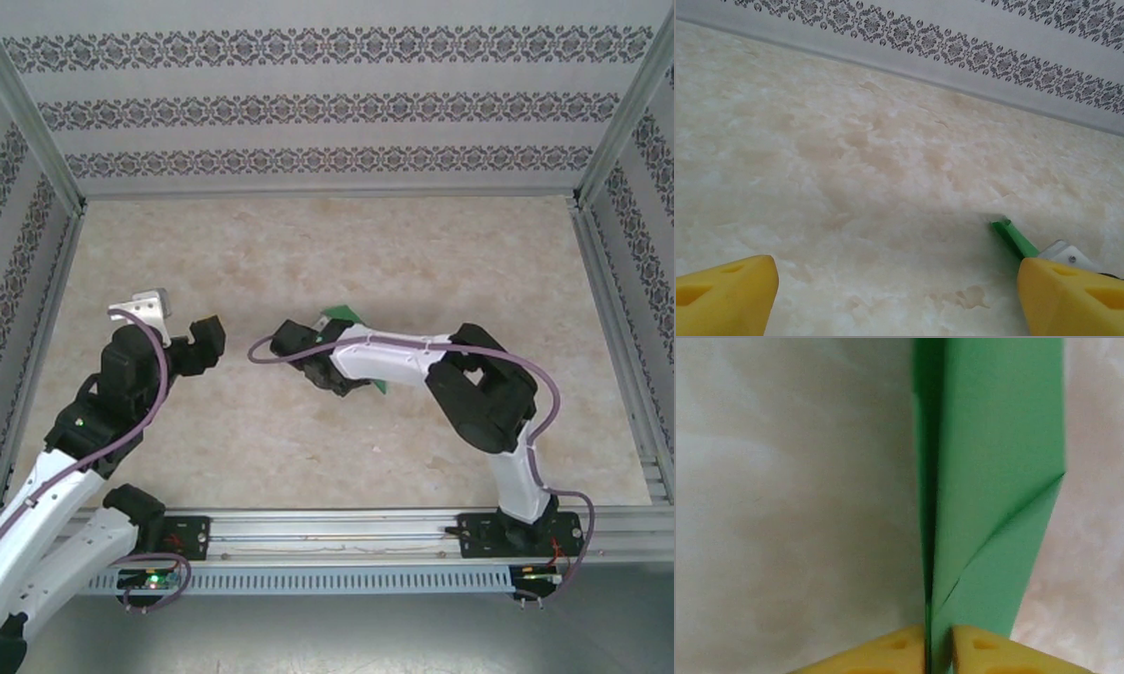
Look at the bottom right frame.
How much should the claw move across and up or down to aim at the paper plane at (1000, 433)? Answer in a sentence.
Shift 2.0 centimetres to the right and 3.8 centimetres up.

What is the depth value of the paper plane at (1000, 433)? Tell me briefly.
12.7 centimetres or so.

